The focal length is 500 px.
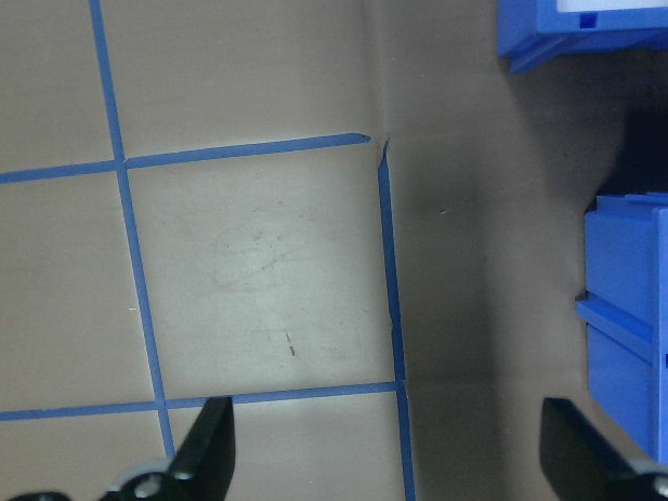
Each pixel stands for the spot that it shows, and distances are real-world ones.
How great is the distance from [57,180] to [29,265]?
3.48 inches

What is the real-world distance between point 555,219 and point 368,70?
211 millimetres

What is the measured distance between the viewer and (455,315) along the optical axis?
0.464 m

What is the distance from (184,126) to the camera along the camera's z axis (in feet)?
1.476

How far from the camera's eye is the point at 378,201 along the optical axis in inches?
17.75

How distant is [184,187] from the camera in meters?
0.459

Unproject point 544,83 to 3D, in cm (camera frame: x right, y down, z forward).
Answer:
(18.0, -14.3, 42.6)

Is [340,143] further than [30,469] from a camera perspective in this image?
No

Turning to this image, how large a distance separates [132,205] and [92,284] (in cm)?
8.7

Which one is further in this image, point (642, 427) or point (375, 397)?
point (375, 397)

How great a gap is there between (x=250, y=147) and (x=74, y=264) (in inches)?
8.02

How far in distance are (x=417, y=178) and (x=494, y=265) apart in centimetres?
10.6

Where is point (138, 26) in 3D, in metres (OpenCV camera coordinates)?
(-0.171, -0.196, 0.438)

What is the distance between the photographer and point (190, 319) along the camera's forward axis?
18.89 inches

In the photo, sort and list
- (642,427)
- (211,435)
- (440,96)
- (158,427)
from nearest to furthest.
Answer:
(211,435)
(642,427)
(440,96)
(158,427)

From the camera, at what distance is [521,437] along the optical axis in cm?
48.0

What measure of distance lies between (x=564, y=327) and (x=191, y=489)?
429 mm

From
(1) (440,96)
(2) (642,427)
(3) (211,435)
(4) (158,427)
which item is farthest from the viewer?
(4) (158,427)

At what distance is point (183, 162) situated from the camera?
17.93 inches

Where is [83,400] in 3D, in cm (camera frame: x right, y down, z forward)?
(-24.9, 15.0, 50.0)

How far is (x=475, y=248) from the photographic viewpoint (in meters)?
0.453

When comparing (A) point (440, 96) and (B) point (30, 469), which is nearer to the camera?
(A) point (440, 96)

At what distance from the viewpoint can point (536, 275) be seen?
45.4 centimetres
